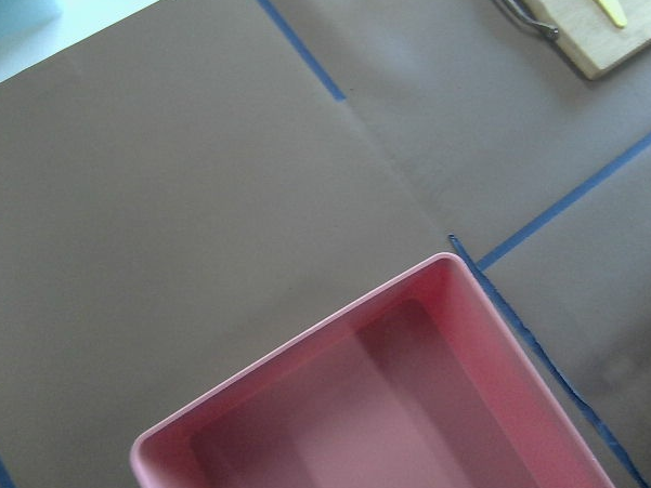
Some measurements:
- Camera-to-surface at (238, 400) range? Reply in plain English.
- It's 390 mm away.
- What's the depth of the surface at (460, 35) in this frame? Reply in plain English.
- It's roughly 508 mm from the lens.
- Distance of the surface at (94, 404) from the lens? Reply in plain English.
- Somewhere near 395 mm.
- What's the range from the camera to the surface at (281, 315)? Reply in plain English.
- It's 421 mm away.
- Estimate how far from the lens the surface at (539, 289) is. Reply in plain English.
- It's roughly 437 mm from the lens.
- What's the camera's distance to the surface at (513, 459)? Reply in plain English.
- Roughly 392 mm from the viewpoint.
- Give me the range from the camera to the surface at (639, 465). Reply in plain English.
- Around 399 mm.
